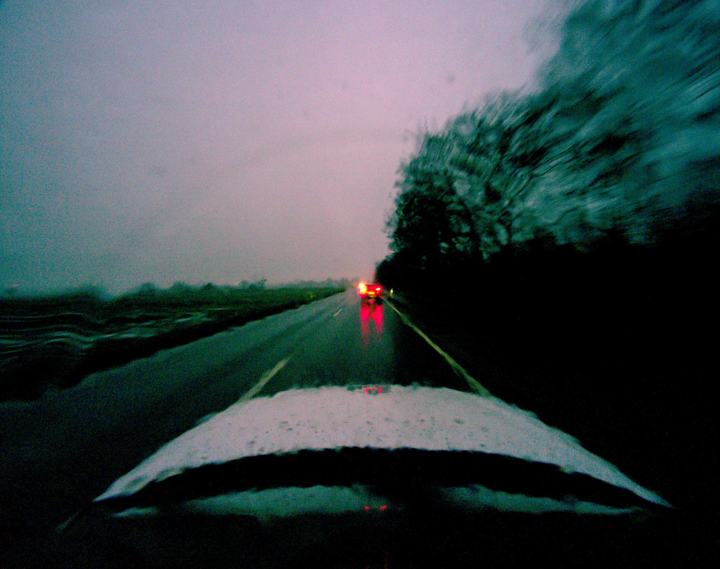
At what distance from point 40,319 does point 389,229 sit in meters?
36.1

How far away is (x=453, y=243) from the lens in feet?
82.0

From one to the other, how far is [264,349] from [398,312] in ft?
29.4

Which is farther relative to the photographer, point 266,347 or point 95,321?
point 95,321

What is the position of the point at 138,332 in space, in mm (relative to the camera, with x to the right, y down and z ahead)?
(-14733, 3161, 17538)

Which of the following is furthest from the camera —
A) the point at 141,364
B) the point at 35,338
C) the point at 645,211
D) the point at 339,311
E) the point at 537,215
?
the point at 35,338

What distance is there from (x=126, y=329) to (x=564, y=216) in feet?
86.2

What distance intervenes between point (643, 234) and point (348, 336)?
30.2 ft

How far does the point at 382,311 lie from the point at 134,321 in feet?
70.3

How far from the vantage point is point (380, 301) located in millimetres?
21344

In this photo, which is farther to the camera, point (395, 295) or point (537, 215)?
point (395, 295)

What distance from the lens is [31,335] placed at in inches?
698

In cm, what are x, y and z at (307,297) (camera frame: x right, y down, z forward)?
(-603, 153, 2845)

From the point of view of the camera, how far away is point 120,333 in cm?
1725

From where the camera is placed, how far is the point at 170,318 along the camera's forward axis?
955 inches

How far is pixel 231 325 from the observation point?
489 inches

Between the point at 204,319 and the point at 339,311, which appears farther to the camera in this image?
the point at 204,319

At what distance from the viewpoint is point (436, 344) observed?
663 centimetres

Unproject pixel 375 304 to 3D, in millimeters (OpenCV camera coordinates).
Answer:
(831, 1668, 21424)

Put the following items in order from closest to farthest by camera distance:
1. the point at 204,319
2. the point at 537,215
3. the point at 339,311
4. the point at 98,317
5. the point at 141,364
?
1. the point at 141,364
2. the point at 537,215
3. the point at 339,311
4. the point at 204,319
5. the point at 98,317

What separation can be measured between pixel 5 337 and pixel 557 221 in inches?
1319

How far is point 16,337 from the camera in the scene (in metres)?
17.0

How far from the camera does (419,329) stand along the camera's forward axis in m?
8.71
